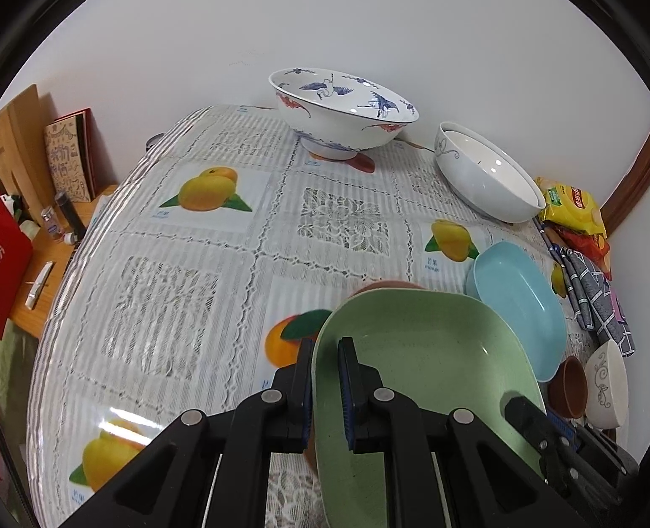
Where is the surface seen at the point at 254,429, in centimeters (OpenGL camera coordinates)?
(-1.9, -4.5, -5.9)

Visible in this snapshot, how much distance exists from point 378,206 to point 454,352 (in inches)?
6.48

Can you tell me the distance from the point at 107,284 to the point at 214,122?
0.874 feet

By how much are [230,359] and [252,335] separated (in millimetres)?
21

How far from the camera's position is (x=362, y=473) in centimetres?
10.2

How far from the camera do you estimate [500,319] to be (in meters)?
0.141

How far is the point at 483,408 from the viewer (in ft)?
0.413

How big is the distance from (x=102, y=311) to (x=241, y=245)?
12.3 cm

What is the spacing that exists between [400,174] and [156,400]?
0.340 meters

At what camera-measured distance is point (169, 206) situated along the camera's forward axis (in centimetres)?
20.1

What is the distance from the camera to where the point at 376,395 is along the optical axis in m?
0.075

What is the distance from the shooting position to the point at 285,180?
0.820 ft

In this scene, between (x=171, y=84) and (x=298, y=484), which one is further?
(x=171, y=84)

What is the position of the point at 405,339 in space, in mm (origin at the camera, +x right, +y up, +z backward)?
(50, -46, -149)

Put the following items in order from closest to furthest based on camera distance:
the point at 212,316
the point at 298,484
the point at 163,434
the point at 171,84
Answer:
the point at 163,434
the point at 298,484
the point at 212,316
the point at 171,84

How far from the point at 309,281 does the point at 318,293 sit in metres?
0.012

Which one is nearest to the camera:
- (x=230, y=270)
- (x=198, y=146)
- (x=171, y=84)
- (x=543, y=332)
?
(x=230, y=270)

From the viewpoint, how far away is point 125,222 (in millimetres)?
181

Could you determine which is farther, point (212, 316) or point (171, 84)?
point (171, 84)

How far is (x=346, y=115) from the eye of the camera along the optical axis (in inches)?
8.21

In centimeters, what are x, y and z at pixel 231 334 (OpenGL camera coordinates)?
(-5.9, -4.4, -15.3)

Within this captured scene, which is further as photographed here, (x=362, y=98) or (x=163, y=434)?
(x=362, y=98)

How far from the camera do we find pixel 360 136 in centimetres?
23.9
